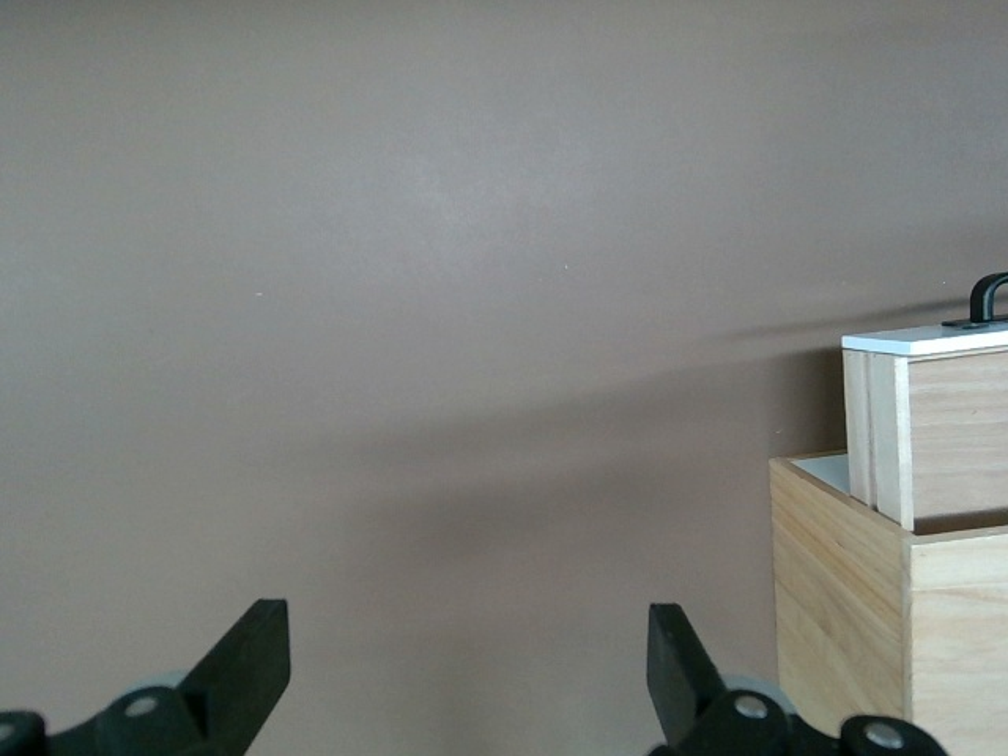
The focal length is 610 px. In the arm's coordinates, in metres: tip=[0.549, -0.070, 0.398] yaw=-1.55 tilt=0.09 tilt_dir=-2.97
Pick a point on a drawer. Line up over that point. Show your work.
Drawer: at (930, 416)
Where the gripper would land: (491, 373)
Gap right in the picture ≈ 0.327 m
Gap up in the picture ≈ -0.021 m
Picture right, in the arm's axes = (cos(yaw), sin(yaw)) = (cos(-1.55), sin(-1.55)) = (0.021, -1.000)
Picture up, in the arm's axes = (-sin(yaw), cos(yaw)) = (1.000, 0.021)
Move = gap right * picture right + gap up * picture up = 0.327 * (0.021, -1.000) + (-0.021) * (1.000, 0.021) = (-0.014, -0.327) m
New position = tip + move = (0.549, -0.070) + (-0.014, -0.327) = (0.535, -0.397) m
Length of the move = sqrt((-0.014)^2 + (-0.327)^2) = 0.327 m
Already lined up (within 0.02 m)? 0.327 >= 0.02, so no
